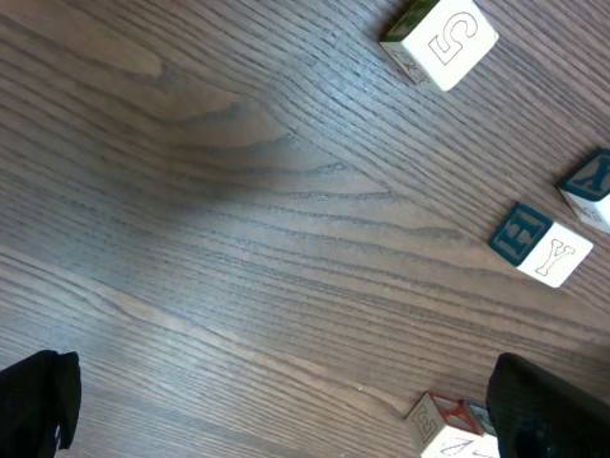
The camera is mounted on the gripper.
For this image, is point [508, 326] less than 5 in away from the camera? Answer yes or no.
No
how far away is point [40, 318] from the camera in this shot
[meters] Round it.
Approximately 0.22 m
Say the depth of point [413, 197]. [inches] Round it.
Approximately 9 in
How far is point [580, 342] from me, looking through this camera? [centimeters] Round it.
Approximately 30 cm
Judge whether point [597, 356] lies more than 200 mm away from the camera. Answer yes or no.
Yes
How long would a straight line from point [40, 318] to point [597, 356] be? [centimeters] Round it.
Approximately 37 cm
